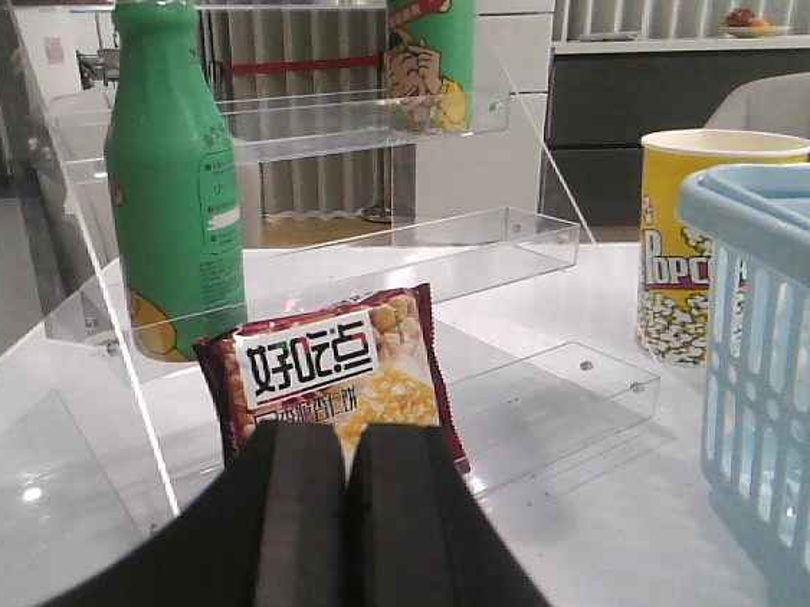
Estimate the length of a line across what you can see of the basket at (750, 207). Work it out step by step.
Actual size ≈ 20.8 cm
Opposite edges: (743, 164), (743, 544)
Size in pixels = 544 - 164 = 380 px
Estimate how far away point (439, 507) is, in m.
0.09
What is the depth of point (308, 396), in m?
0.37
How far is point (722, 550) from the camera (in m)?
0.38
